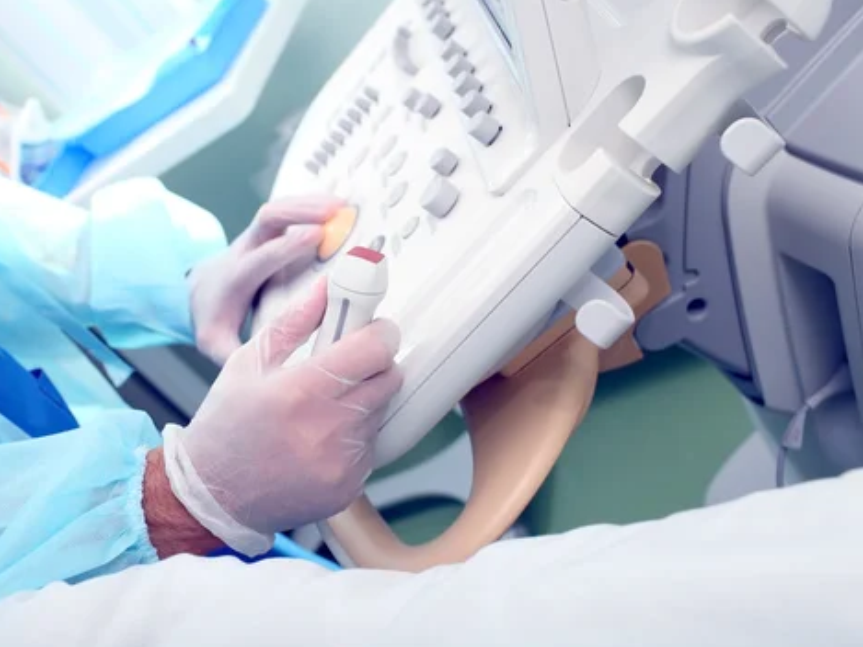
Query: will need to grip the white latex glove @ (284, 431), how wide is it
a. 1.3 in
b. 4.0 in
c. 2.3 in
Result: b
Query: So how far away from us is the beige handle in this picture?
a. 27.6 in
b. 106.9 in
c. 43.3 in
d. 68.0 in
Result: a
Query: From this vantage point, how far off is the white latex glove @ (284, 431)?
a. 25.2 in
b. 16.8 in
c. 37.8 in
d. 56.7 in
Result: a
